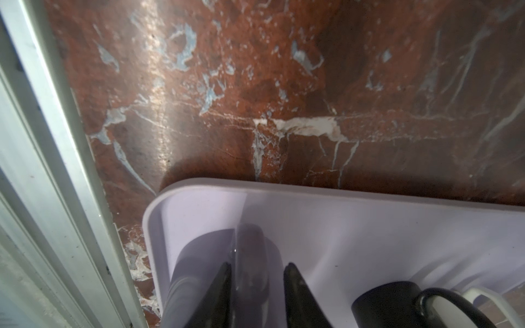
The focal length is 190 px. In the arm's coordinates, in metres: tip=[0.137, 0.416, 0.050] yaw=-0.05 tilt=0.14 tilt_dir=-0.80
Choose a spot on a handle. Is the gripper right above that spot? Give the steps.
Handle: at (465, 308)
Going straight down, the gripper lands at: (248, 214)
Gap right in the image ~ 0.177 m
Gap up in the image ~ -0.082 m
Image right, in the arm's axes = (cos(yaw), sin(yaw)) = (cos(-0.05), sin(-0.05)) = (0.999, -0.050)
Image up, in the arm's axes = (-sin(yaw), cos(yaw)) = (0.050, 0.999)
Move = gap right * image right + gap up * image up = 0.177 * (0.999, -0.050) + (-0.082) * (0.050, 0.999) = (0.173, -0.091) m
Target = tip + move = (0.137, 0.416) + (0.173, -0.091) = (0.310, 0.325) m
Distance to move = sqrt(0.173**2 + (-0.091)**2) = 0.195 m
Lined up (within 0.02 m)? 0.195 >= 0.02, so no
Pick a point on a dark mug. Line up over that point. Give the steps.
Dark mug: at (396, 304)
Going straight down, the gripper lands at: (248, 214)
Gap right in the image ~ 0.150 m
Gap up in the image ~ -0.122 m
Image right, in the arm's axes = (cos(yaw), sin(yaw)) = (cos(-0.05), sin(-0.05)) = (0.999, -0.050)
Image up, in the arm's axes = (-sin(yaw), cos(yaw)) = (0.050, 0.999)
Move = gap right * image right + gap up * image up = 0.150 * (0.999, -0.050) + (-0.122) * (0.050, 0.999) = (0.144, -0.129) m
Target = tip + move = (0.137, 0.416) + (0.144, -0.129) = (0.281, 0.287) m
Distance to move = sqrt(0.144**2 + (-0.129)**2) = 0.193 m
Lined up to begin with (within 0.02 m)? 0.193 >= 0.02, so no
